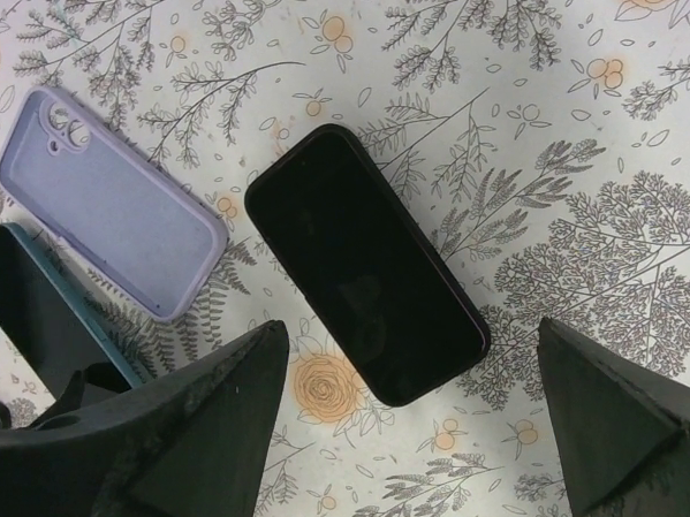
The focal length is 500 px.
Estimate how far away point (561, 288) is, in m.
0.26
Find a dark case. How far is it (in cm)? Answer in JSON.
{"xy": [364, 265], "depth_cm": 27.0}
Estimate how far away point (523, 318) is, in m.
0.27
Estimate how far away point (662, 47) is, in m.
0.23
